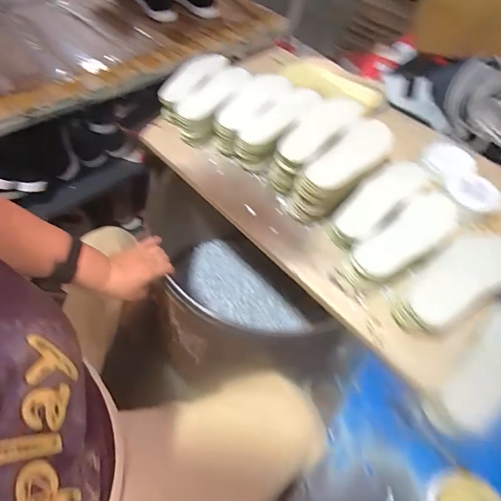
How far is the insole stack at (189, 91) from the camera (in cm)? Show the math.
Edge pixels: (221, 55), (173, 123)
Actual size ≈ 21.5 cm
Size in pixels = √((221 − 173)² + (123 − 55)²) = 83 px
Focal length ≈ 350 px
Depth = focal length × actual size ÷ size in pixels = 350 × 21.5 ÷ 83 = 90.7 cm
